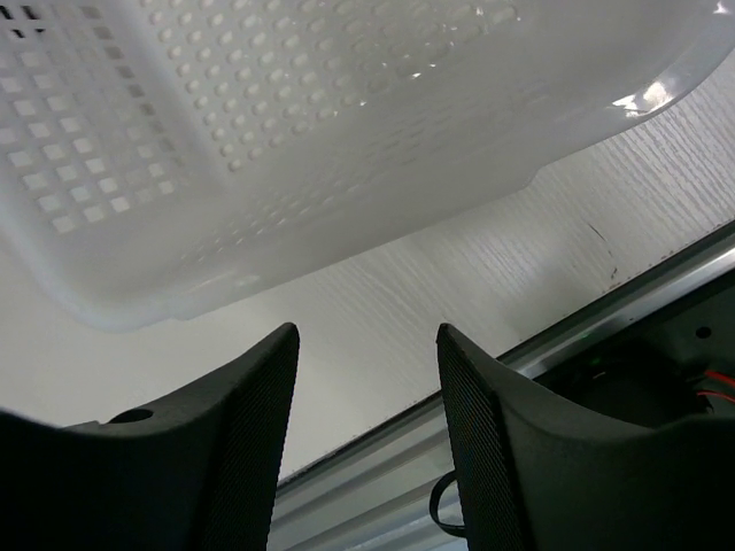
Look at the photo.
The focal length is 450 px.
[request] At what distance from the camera does the spot at pixel column 236, row 150 appear? Use a full sentence.
[reply] The depth of the spot at pixel column 236, row 150 is 258 mm.
[request] At what distance from the camera does the spot at pixel column 639, row 149 appear? Use a full sentence.
[reply] The depth of the spot at pixel column 639, row 149 is 201 mm.
[request] At what distance from the camera does the spot at pixel column 121, row 232 appear? Use a full sentence.
[reply] The depth of the spot at pixel column 121, row 232 is 210 mm.
[request] At what distance from the camera does the spot at pixel column 495, row 160 appear? Use a full sentence.
[reply] The depth of the spot at pixel column 495, row 160 is 122 mm.
[request] At what distance from the camera does the spot at pixel column 214, row 495 appear? Use a full sentence.
[reply] The depth of the spot at pixel column 214, row 495 is 78 mm.
[request] At what distance from the camera does the spot at pixel column 193, row 272 appear? Use a full sentence.
[reply] The depth of the spot at pixel column 193, row 272 is 175 mm.
[request] What distance is the spot at pixel column 472, row 251 from the camera at? Use a full sentence.
[reply] From the viewpoint of this photo, the spot at pixel column 472, row 251 is 241 mm away.
[request] How distant is the spot at pixel column 214, row 495 from the spot at pixel column 236, row 150? Use a full sentence.
[reply] The spot at pixel column 214, row 495 lies at a distance from the spot at pixel column 236, row 150 of about 218 mm.
